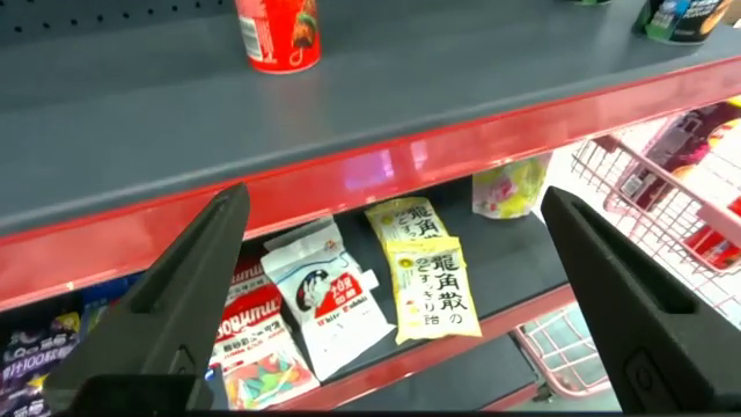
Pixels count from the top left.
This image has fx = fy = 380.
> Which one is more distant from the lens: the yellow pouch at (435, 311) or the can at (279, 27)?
The yellow pouch is further.
